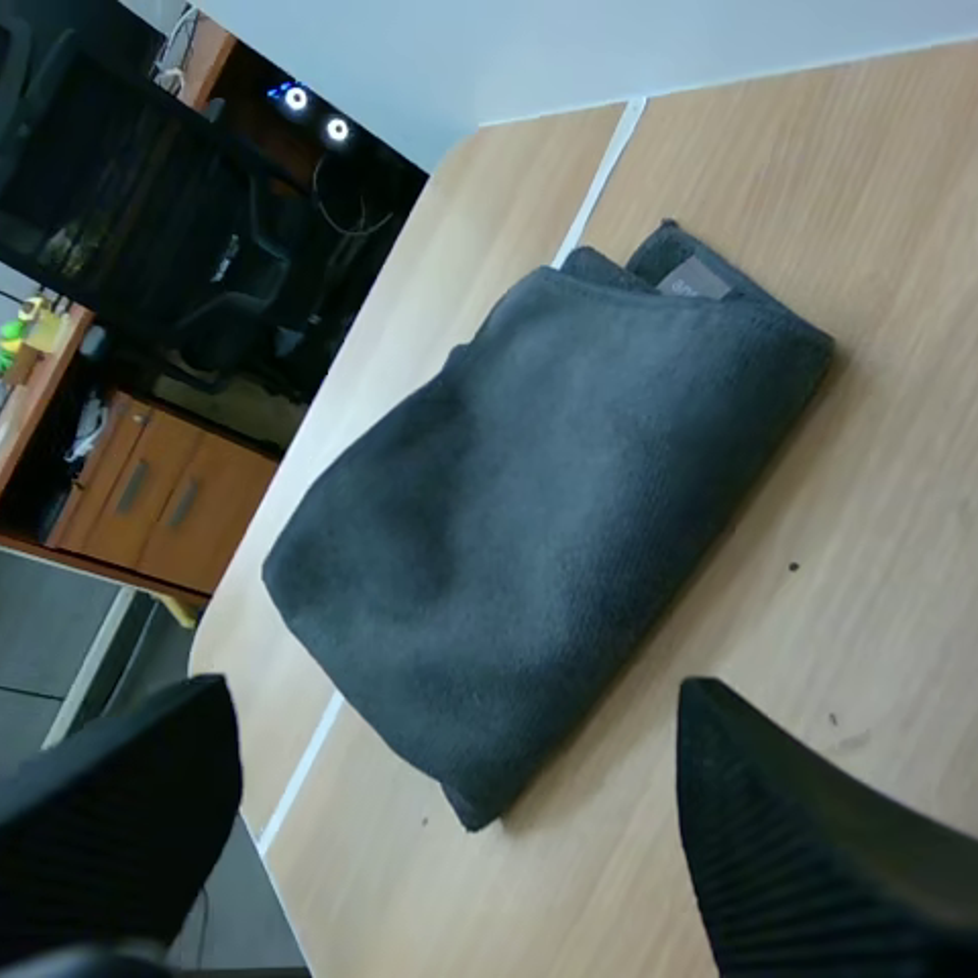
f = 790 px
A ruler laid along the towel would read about 23.3 centimeters.
